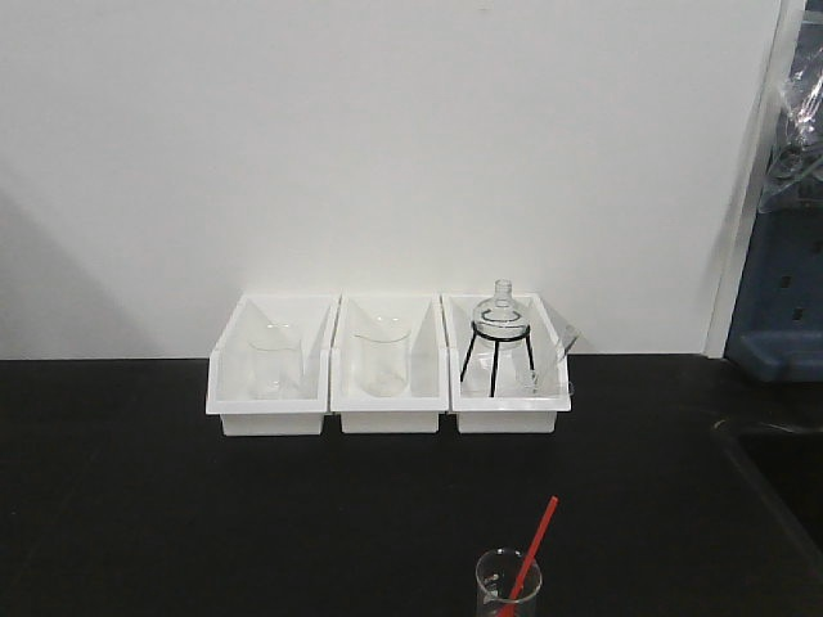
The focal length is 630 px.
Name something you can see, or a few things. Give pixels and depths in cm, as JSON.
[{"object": "clear glass funnel", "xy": [552, 339], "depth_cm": 88.5}, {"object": "blue plastic crate", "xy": [776, 333], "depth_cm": 100.6}, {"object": "clear plastic bag", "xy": [792, 181], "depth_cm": 84.2}]
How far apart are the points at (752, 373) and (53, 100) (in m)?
1.091
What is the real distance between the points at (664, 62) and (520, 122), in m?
0.211
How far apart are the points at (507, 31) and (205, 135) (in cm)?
44.5
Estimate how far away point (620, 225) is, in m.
0.969
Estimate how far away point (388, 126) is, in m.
0.900
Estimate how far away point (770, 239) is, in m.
0.950
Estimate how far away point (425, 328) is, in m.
1.014
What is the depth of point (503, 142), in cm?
91.2
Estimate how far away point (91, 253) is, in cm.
97.2
